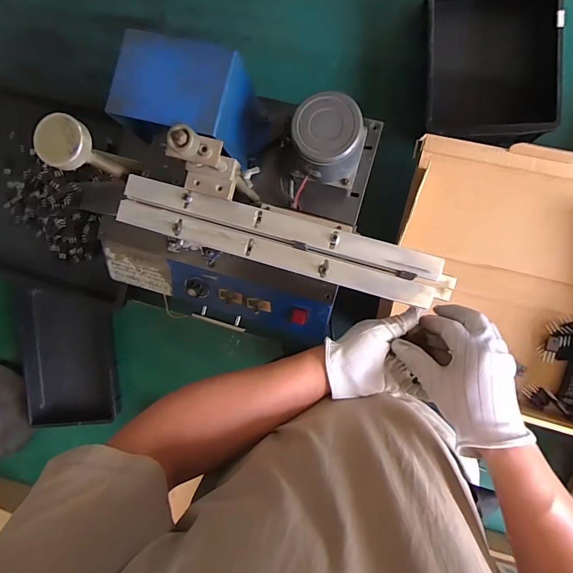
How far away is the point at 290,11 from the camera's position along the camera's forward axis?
2.421ft

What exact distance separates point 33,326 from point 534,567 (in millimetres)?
1714

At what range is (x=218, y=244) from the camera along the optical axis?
42.4cm

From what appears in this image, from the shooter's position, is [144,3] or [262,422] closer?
[262,422]

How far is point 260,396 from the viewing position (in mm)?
406

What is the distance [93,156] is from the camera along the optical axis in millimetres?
399

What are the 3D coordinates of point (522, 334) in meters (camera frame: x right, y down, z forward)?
(0.347, 0.071, 0.561)

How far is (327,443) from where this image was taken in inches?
14.03

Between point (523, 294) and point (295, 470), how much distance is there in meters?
0.44

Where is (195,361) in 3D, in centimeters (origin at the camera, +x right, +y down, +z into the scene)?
(-34.8, 28.8, 146.9)

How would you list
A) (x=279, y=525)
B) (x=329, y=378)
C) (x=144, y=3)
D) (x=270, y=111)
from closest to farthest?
1. (x=279, y=525)
2. (x=329, y=378)
3. (x=270, y=111)
4. (x=144, y=3)

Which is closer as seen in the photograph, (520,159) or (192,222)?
(192,222)

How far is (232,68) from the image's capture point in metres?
0.41

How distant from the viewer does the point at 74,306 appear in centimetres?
153.2

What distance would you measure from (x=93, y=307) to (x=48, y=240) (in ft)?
2.65

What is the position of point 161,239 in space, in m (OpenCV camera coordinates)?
(-0.183, -0.069, 0.559)

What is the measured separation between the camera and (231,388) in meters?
0.41

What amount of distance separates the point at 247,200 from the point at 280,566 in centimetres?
38.9

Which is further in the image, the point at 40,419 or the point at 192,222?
the point at 40,419

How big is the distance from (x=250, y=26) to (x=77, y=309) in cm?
125.8

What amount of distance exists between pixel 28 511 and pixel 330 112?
432 mm

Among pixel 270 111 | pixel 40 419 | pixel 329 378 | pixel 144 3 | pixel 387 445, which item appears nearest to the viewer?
pixel 387 445

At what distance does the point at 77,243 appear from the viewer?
773 millimetres
